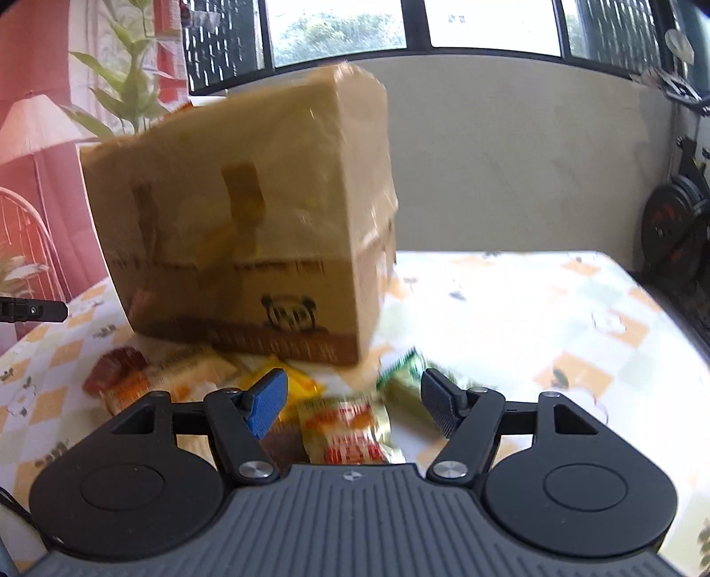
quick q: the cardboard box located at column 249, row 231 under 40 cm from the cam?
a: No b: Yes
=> b: Yes
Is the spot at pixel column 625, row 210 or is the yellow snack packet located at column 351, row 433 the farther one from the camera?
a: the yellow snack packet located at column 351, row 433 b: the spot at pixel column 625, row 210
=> b: the spot at pixel column 625, row 210
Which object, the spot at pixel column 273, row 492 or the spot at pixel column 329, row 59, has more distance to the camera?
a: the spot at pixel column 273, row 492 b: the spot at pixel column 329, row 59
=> b: the spot at pixel column 329, row 59
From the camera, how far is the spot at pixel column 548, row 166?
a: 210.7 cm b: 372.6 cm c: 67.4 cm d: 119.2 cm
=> d: 119.2 cm
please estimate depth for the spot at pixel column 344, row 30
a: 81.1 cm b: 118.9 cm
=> b: 118.9 cm
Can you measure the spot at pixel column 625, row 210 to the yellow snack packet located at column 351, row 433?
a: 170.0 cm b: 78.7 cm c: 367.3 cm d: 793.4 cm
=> a: 170.0 cm
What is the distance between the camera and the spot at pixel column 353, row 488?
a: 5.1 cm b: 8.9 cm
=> a: 5.1 cm
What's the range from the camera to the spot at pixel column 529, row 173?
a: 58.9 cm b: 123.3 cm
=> b: 123.3 cm
